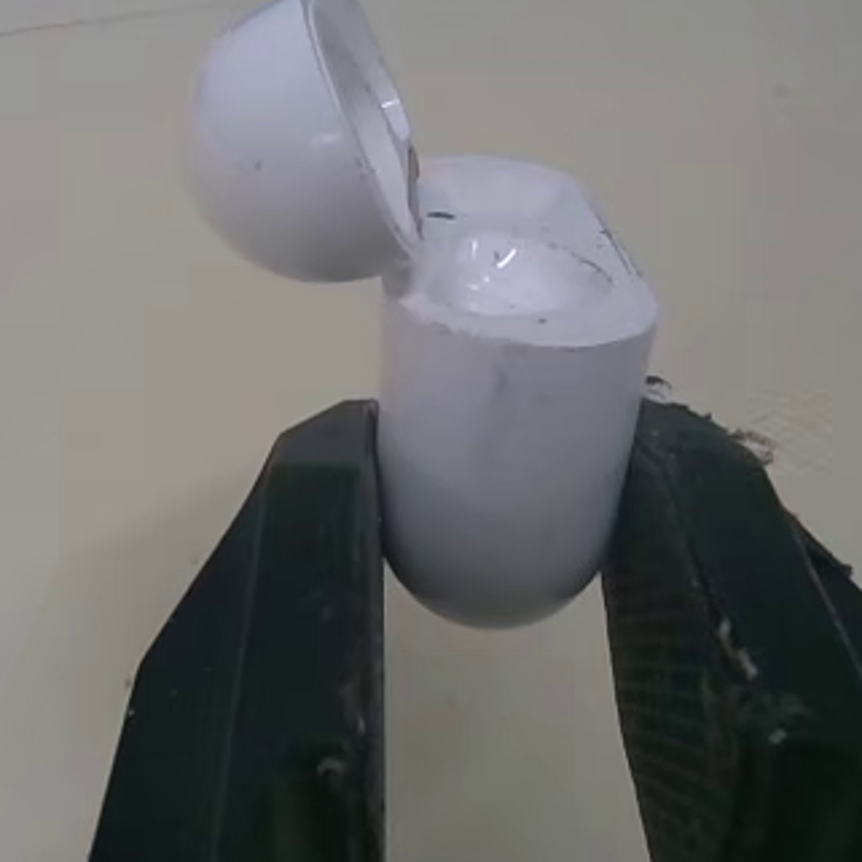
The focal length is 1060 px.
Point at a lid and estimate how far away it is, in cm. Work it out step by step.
Position in the image: (304, 157)
Edge pixels: (244, 23), (354, 277)
Span in the image = √((354 - 244)² + (277 - 23)²) = 277 px
True span ≈ 2.0 cm
Distance from the camera = focal length · true span / span in the image = 1060 · 2.0 / 277 = 7.7 cm
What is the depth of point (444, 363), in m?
0.07
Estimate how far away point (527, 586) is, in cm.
8.1
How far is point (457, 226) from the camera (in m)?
0.08
